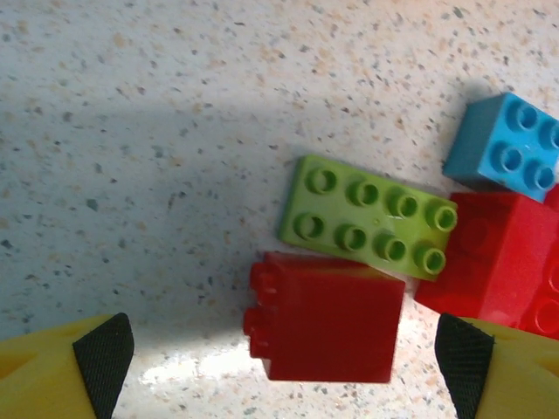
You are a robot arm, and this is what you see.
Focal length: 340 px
Best lateral move for the gripper to clear the lime green lego seen at (x=346, y=213): left.
To place the blue lego seen at (x=505, y=146) at the lime green lego seen at (x=346, y=213), the robot would have to move it horizontally to the left in the image.
From the blue lego seen at (x=505, y=146), the spot where the red lego seen at (x=323, y=325) is lies, in the camera's frame, 7 cm to the left, 5 cm down and 2 cm back.
Sliding the blue lego seen at (x=505, y=146) over to the lime green lego seen at (x=346, y=213) would move it in the image in this vertical direction: down.
